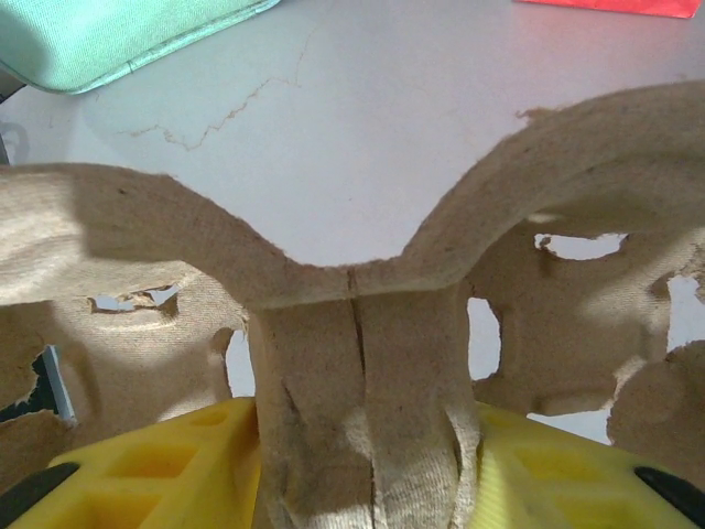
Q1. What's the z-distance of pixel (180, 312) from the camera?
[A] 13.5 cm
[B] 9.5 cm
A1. B

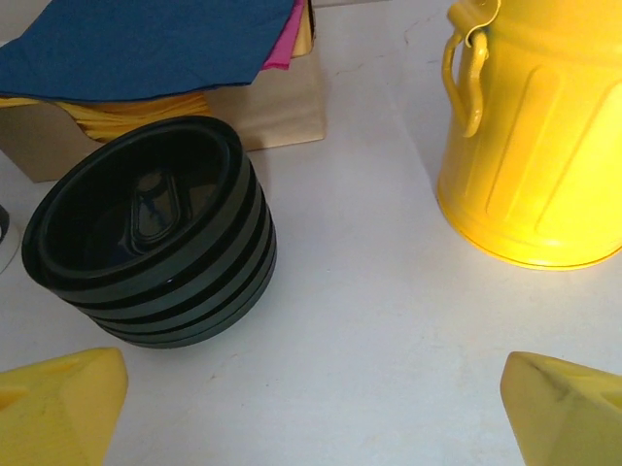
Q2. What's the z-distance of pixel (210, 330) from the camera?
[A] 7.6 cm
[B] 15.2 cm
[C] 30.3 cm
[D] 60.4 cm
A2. B

